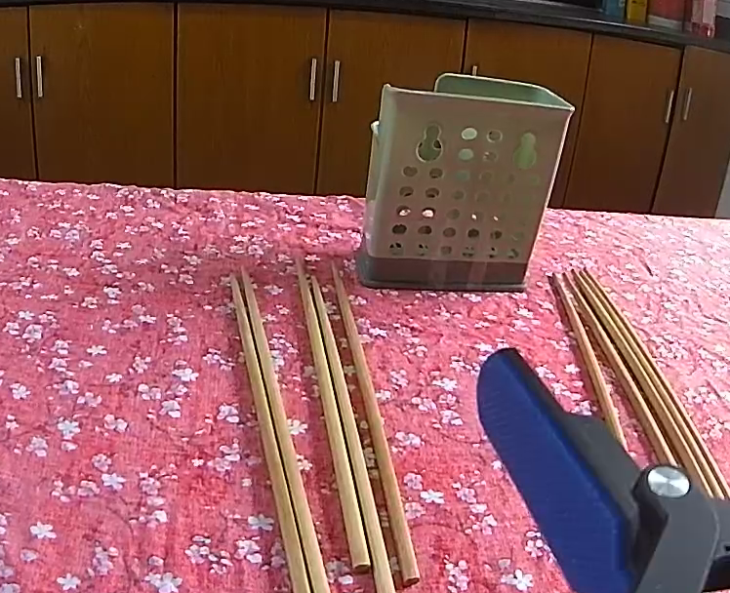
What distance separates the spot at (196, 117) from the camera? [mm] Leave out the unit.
1439
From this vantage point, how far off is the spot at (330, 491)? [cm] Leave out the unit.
27
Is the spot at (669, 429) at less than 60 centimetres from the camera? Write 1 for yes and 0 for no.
1
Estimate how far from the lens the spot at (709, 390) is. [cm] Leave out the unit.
37
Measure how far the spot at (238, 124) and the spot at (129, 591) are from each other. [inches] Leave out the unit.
55
